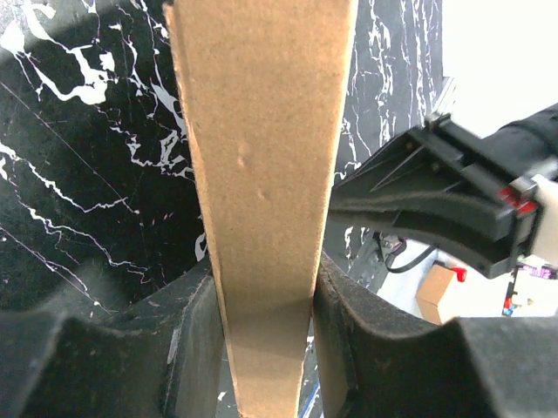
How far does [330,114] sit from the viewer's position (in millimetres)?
69

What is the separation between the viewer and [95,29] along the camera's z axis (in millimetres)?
140

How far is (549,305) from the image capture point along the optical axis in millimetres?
2385

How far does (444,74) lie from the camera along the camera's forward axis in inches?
23.45

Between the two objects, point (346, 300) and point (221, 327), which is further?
point (221, 327)

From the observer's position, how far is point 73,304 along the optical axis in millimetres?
155

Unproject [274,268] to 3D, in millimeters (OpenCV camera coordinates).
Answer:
(0, 17, 100)

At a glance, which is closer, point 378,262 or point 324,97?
point 324,97

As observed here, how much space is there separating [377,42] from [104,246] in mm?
334

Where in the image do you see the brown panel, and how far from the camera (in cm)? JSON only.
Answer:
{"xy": [262, 131], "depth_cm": 7.2}

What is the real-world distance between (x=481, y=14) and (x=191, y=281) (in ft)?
2.142

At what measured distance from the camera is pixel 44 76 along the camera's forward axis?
0.424 ft

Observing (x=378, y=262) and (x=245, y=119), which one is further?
(x=378, y=262)

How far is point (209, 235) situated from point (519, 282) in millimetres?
3099

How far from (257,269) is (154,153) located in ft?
0.337

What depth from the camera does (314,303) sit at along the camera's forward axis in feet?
0.391

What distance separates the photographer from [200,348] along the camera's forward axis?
0.088 metres

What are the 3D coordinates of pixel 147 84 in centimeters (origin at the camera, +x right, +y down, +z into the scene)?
(-6.0, -6.1, 16.3)
